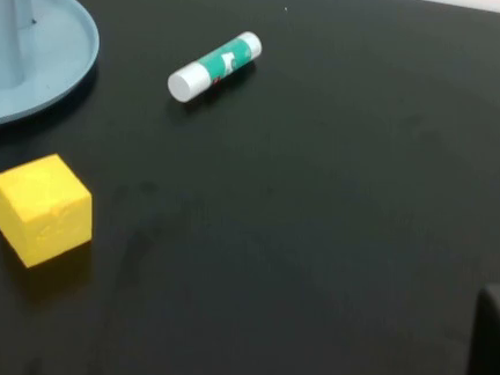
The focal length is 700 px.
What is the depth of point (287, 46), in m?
0.54
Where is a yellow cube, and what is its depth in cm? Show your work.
Location: (42, 201)
Opposite edges: (23, 164), (63, 252)
Apparent size = sqrt((63 - 23)^2 + (252 - 164)^2) = 97 px
Physical size: about 4.8 cm
Distance = focal length * physical size / apparent size = 700 * 4.8 / 97 = 34.6 cm
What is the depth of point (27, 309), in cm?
32.5
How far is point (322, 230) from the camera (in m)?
0.39
